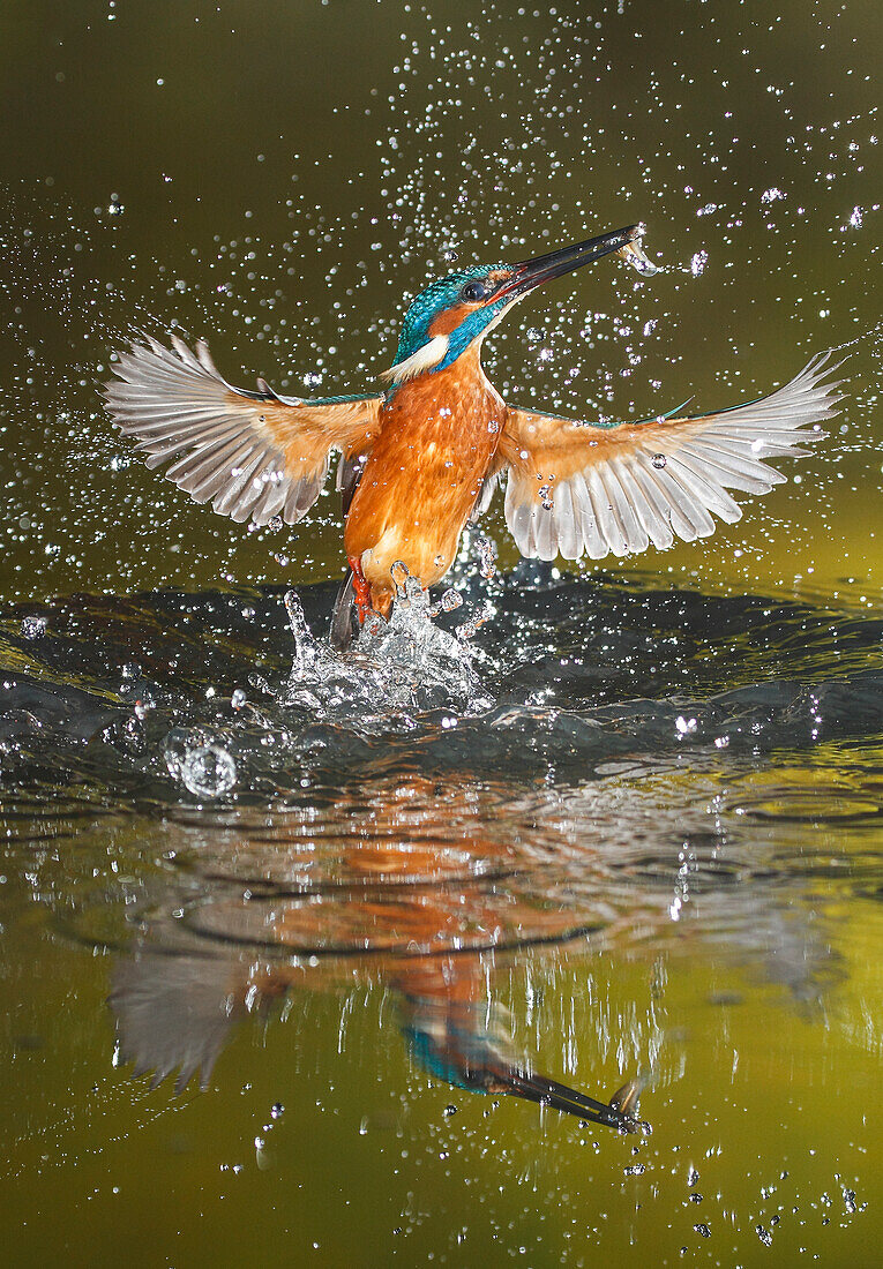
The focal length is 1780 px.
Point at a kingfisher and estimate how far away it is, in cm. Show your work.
Pixel: (461, 443)
Endpoints: (125, 433), (821, 438)
Apparent size = √((821 − 125)² + (438 − 433)²) = 696 px
Real size ≈ 22.0 cm
Distance = focal length × real size / apparent size = 1780 × 22.0 / 696 = 56.3 cm
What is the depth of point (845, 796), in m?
0.469
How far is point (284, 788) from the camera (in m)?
0.459
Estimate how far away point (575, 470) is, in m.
0.587
